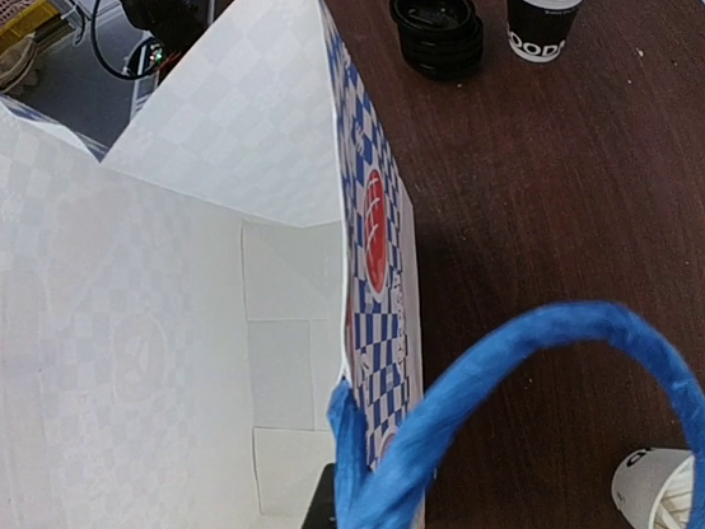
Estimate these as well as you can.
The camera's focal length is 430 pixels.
- Which lies at the greater depth: the point at column 474, row 136 or the point at column 522, row 462? Return JSON.
- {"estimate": "point at column 474, row 136"}
- Which lies at the greater depth: the point at column 603, row 206 or the point at column 15, row 92? Return JSON.
- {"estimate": "point at column 15, row 92"}
- Which lies at the greater depth: the point at column 664, row 5 or the point at column 601, row 382? Return JSON.
- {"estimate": "point at column 664, row 5"}
- The point at column 500, row 118 is how far from the camera, in mm? Return JSON.
- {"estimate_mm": 405}
- What is the true 3D distance from the point at column 522, row 462 to the point at column 603, row 206, in mm? Return JSON.
- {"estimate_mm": 244}
